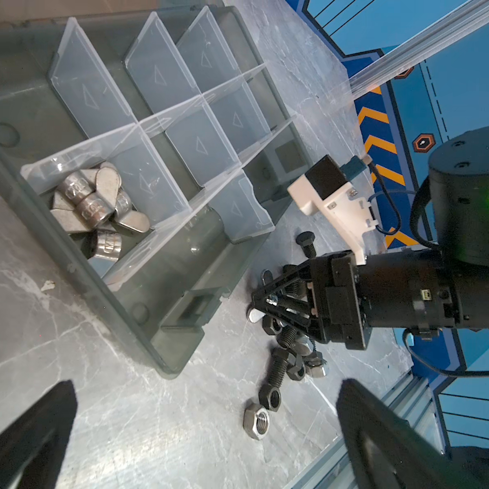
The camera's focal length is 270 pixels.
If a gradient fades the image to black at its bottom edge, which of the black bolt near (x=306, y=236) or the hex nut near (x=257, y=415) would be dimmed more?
the hex nut
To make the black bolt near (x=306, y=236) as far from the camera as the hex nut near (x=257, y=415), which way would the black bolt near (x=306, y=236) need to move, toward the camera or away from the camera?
toward the camera
